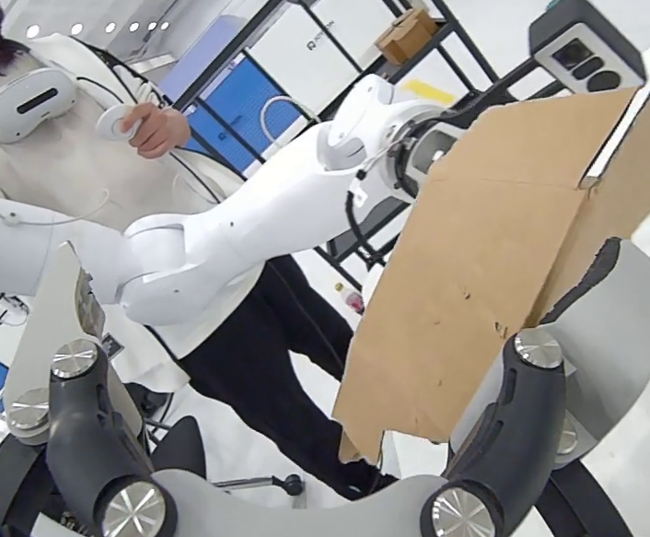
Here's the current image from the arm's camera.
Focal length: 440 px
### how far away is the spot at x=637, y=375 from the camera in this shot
8.3 cm.

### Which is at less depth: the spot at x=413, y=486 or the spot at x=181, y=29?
The spot at x=413, y=486.

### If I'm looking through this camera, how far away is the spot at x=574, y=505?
8.4 cm.

